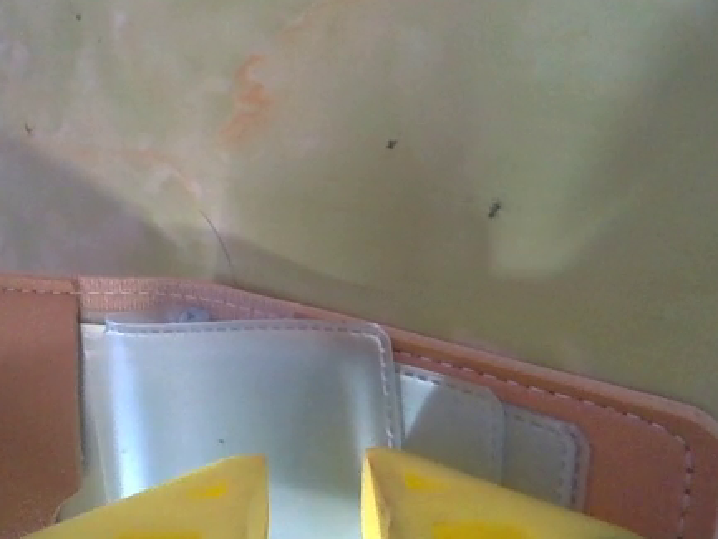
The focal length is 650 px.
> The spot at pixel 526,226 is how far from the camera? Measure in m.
0.082 metres.
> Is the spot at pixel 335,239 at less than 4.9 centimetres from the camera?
No.
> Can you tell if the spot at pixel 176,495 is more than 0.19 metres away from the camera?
No.
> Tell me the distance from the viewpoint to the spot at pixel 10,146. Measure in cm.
14.1 centimetres.
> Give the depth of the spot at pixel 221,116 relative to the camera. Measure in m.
0.105 metres.
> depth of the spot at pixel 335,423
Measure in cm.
9.7 centimetres.
